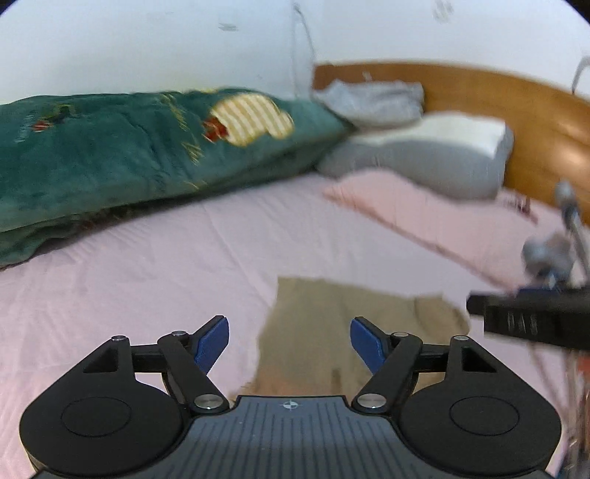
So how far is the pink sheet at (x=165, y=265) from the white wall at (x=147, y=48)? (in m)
Somewhere around 1.123 metres.
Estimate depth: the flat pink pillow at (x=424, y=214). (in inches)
Close to 21.6 inches.
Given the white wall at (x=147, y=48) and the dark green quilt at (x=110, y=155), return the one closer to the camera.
The closer one is the dark green quilt.
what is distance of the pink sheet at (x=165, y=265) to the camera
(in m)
The depth is 0.442 metres.
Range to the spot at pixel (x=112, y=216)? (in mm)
597 millimetres from the camera.
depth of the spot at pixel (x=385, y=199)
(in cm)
Somewhere near 62.7 centimetres.
